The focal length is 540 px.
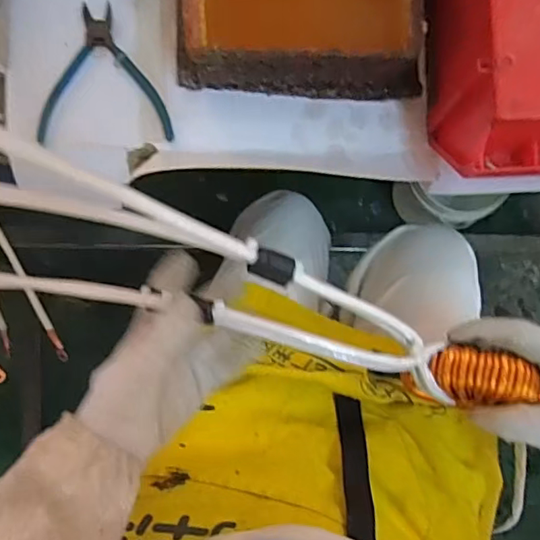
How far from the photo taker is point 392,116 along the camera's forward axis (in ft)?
1.81

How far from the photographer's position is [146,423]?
36.7 cm

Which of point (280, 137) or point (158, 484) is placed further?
point (280, 137)

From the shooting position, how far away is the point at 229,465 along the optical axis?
0.44 meters

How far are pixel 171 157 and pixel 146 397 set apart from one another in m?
0.25

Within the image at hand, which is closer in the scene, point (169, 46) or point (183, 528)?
point (183, 528)

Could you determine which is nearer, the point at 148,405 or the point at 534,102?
the point at 148,405

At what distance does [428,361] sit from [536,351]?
7.2cm

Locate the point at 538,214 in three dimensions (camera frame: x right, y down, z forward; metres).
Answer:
(0.658, -0.126, 1.403)

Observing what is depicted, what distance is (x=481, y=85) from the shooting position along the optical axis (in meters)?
0.45

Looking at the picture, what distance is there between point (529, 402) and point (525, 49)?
10.54 inches

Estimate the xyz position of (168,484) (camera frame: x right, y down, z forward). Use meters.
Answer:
(-0.085, 0.179, 0.424)

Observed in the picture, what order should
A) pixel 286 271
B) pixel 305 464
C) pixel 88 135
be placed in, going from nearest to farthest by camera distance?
pixel 286 271 → pixel 305 464 → pixel 88 135

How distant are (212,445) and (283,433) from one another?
0.07 m

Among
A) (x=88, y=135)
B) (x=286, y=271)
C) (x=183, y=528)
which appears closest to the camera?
(x=286, y=271)

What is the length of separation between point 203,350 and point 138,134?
232mm

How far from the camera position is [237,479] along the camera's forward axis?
1.402 ft

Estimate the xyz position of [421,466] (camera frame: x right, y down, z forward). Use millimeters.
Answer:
(136, 180, 478)

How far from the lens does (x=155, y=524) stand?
406mm

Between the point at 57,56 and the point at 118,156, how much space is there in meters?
0.12

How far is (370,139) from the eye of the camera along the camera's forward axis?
1.778 ft

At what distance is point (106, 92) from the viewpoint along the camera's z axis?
1.757 feet

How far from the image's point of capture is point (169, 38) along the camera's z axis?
0.55 metres
